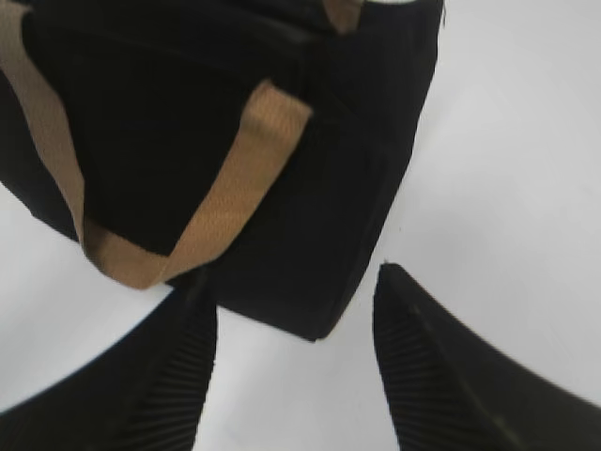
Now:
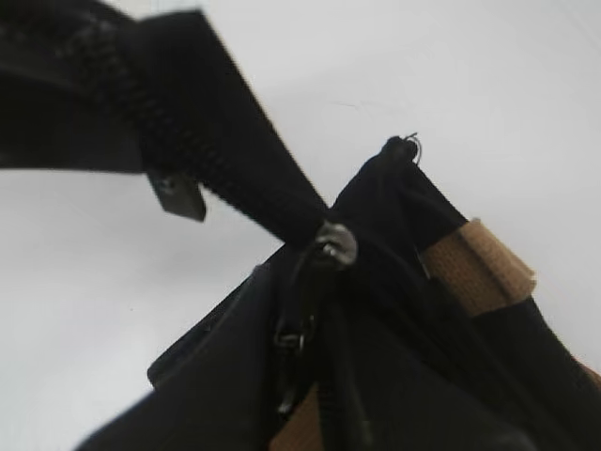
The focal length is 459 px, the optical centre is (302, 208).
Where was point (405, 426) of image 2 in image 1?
on the gripper
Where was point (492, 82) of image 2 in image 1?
out of view
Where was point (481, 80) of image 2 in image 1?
out of view
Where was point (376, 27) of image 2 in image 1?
out of view
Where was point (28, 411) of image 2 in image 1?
out of view
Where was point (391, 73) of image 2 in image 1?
out of view
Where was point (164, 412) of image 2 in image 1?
on the gripper
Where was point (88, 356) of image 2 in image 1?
out of view
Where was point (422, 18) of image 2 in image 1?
out of view
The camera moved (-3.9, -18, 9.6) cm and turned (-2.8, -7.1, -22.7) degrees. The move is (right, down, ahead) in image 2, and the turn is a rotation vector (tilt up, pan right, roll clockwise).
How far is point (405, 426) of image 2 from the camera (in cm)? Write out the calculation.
Match in image 1: it moves with the camera, so can't triangulate
Depth by eye ≈ 5.9 cm
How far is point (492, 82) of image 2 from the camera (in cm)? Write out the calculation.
Match in image 1: out of view, so can't triangulate
Depth by eye ≈ 38.0 cm
